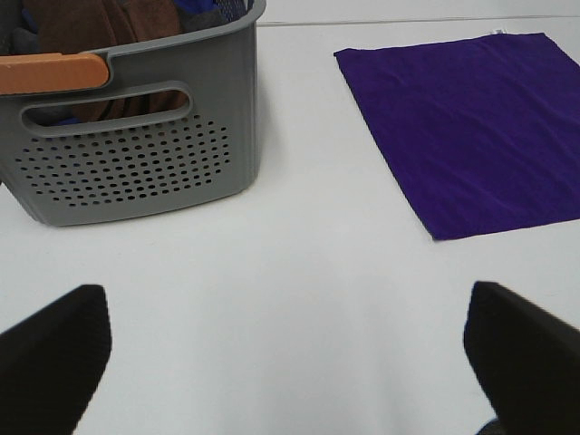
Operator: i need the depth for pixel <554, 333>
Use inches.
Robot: 3.5
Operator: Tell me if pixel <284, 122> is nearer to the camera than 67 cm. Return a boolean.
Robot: True
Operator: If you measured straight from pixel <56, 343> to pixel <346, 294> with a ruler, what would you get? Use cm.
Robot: 31.4
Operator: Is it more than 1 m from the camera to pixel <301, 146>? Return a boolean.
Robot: False
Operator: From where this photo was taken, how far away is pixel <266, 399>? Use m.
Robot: 0.332
